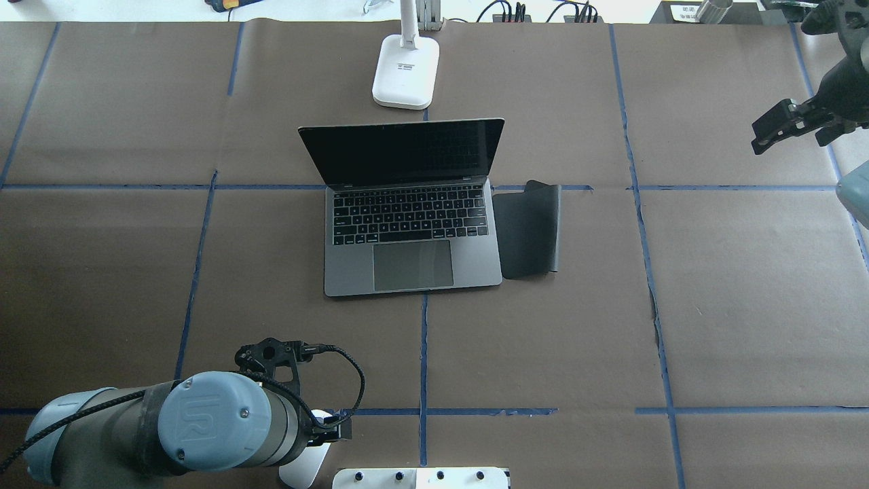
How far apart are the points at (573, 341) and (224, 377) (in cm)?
57.6
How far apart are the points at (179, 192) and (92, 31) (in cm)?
46.6
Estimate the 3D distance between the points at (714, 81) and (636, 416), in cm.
70.4
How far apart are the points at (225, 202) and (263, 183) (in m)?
0.078
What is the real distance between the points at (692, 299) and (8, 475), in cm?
111.9
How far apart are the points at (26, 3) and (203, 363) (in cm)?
108.6
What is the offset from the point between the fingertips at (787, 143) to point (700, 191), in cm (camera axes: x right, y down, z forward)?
1.1, 4.0, 23.8
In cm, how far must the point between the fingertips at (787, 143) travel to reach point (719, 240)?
24.3
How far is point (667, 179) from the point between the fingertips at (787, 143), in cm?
24.9
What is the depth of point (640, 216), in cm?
88.2
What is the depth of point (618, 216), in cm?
88.2
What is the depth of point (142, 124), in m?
0.939
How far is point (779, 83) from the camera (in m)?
0.983
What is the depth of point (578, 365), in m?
0.787
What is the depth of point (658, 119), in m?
0.952
